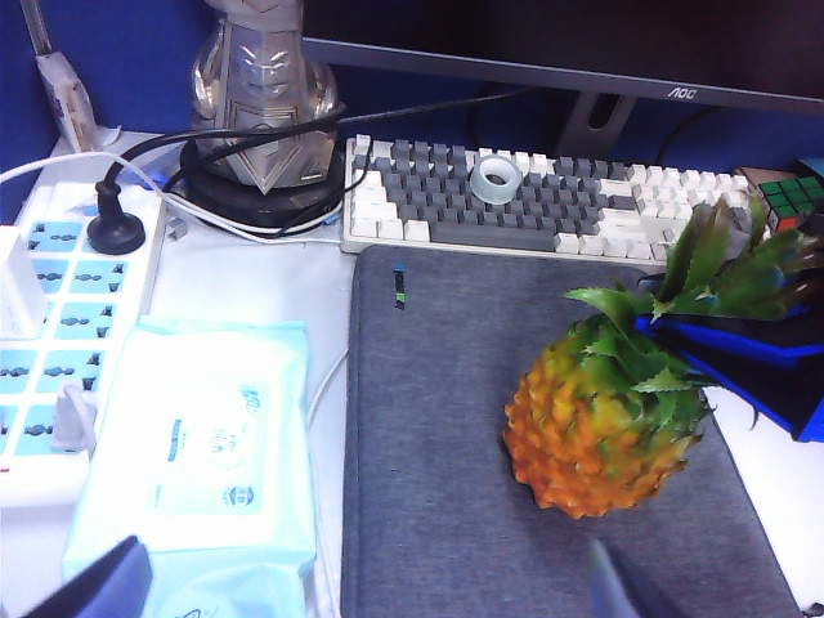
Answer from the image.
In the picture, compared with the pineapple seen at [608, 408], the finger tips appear lower.
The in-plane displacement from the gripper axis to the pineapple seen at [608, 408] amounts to 4.0 inches right and 4.3 inches down.
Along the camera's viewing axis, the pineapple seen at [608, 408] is 11.8 inches out.
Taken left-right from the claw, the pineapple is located 4.0 inches right.
